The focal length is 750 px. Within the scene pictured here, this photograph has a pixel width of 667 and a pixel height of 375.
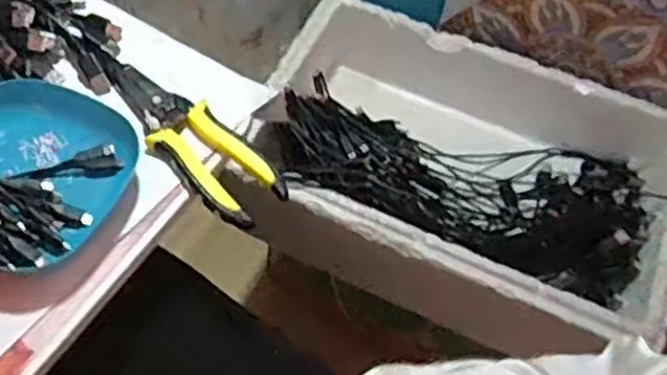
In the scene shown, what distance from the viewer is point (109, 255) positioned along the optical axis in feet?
1.629

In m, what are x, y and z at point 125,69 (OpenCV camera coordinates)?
(-0.163, -0.092, 0.569)

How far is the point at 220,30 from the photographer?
1.126 metres

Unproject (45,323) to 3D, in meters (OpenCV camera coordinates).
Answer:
(-0.182, 0.086, 0.465)

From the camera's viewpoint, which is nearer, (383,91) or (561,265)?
(561,265)

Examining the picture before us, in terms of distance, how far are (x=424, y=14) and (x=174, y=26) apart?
1.534ft

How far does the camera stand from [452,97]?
917mm

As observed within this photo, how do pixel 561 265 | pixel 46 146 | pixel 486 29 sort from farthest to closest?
pixel 486 29, pixel 561 265, pixel 46 146

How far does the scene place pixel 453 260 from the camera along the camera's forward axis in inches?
27.62

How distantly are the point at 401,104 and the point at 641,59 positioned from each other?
271 millimetres

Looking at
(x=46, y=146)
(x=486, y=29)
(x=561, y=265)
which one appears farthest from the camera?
(x=486, y=29)

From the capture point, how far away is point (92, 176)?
514mm

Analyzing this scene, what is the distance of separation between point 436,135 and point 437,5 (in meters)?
0.162

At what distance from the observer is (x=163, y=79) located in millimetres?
584

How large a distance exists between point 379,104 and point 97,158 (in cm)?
47.7

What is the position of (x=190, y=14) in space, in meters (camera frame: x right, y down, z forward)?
(-0.224, -0.271, 1.137)

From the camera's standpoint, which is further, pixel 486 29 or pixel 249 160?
pixel 486 29

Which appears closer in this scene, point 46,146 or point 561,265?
point 46,146

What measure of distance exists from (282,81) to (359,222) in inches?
6.99

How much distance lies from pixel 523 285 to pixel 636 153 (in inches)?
10.41

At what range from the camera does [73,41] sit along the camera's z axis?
57.1cm

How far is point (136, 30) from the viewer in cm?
59.8

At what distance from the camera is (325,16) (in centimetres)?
83.7
